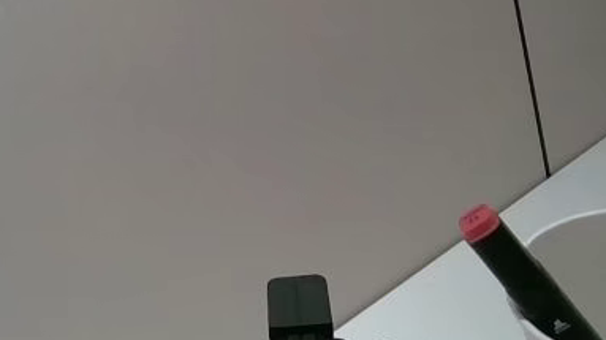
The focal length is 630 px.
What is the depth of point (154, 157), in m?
0.332
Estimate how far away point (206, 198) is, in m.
0.350
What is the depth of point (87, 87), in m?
0.310
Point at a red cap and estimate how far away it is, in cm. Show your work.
Pixel: (480, 222)
Edges: (461, 231), (496, 213)
Size in pixels = sqrt((496 - 461)^2 + (231 - 213)^2) = 39 px
Actual size ≈ 1.3 cm
Depth = focal length * actual size / size in pixels = 630 * 1.3 / 39 = 21.0 cm
